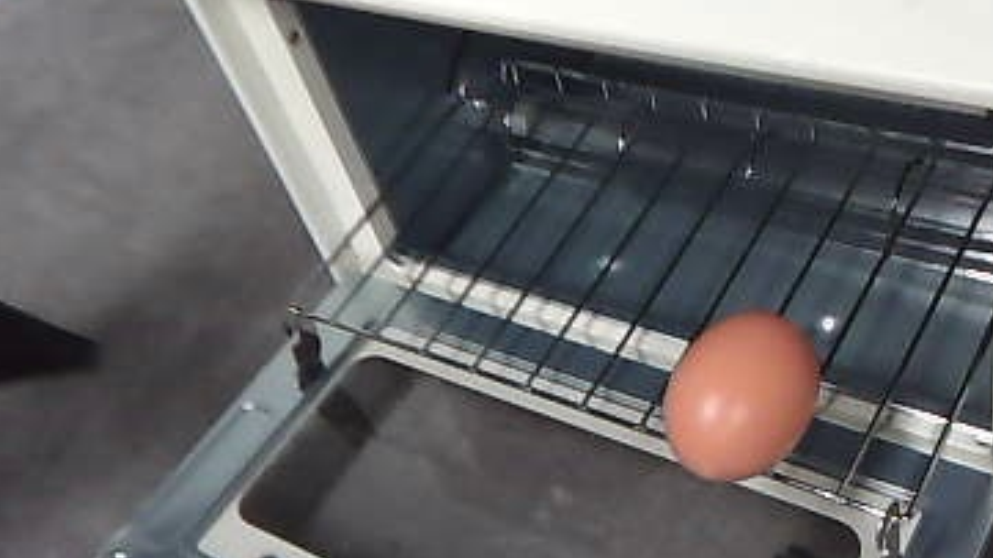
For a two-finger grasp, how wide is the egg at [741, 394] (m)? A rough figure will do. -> About 0.04 m across.
